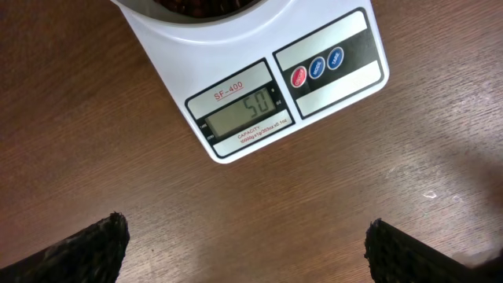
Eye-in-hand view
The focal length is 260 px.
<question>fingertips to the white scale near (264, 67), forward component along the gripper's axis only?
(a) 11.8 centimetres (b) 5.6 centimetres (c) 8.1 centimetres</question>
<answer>(a) 11.8 centimetres</answer>
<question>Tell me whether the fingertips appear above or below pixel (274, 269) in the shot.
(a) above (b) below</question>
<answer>(a) above</answer>
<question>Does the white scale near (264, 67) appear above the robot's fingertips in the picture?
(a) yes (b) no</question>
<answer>(a) yes</answer>
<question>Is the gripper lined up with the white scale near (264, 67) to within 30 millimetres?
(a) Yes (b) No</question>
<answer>(b) No</answer>
